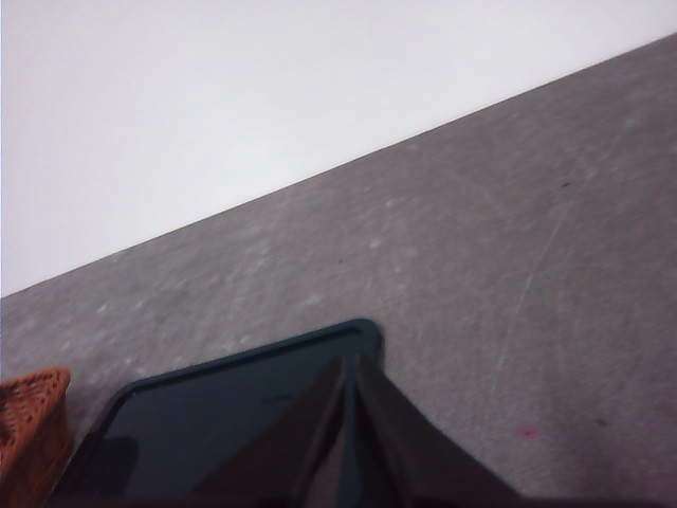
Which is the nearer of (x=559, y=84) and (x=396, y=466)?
(x=396, y=466)

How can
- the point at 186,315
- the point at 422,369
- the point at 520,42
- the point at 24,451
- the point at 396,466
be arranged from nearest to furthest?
the point at 396,466
the point at 422,369
the point at 24,451
the point at 186,315
the point at 520,42

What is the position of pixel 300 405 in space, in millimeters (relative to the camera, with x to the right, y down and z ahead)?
(-9, 30, 94)

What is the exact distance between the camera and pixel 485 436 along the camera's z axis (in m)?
0.265

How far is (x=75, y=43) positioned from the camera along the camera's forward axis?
672 millimetres

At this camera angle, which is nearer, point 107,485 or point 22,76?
point 107,485

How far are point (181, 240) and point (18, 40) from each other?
35.6 centimetres

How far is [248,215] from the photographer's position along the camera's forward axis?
729 mm

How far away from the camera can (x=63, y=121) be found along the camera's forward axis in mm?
731

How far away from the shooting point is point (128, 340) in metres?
0.544

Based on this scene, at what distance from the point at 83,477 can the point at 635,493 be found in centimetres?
37.1

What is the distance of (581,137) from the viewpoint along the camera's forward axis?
0.501 m

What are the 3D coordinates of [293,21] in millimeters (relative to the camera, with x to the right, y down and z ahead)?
(-72, -308, 640)

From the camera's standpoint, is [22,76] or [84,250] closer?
[22,76]

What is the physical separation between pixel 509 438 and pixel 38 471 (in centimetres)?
34.9

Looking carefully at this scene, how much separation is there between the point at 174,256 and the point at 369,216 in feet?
1.075

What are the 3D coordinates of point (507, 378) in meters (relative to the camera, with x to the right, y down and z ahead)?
(0.096, 0.076, 0.290)

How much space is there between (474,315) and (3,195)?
82.2 centimetres

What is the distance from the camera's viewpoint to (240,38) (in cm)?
65.5

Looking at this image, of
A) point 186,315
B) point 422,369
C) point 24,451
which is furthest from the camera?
point 186,315

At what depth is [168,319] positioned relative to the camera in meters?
0.547

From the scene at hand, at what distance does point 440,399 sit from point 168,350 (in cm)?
30.3

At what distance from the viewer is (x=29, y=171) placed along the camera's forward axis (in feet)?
2.554
